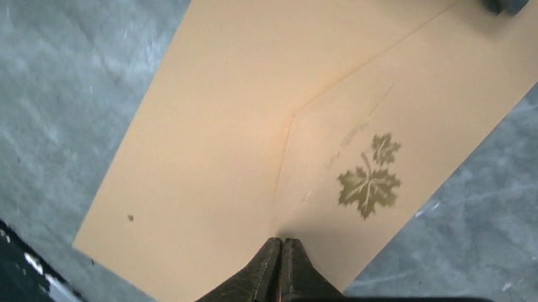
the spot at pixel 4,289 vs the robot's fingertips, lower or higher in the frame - Lower
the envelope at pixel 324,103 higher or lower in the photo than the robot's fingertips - Higher
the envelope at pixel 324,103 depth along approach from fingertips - 1.2 inches
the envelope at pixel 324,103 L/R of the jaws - Right
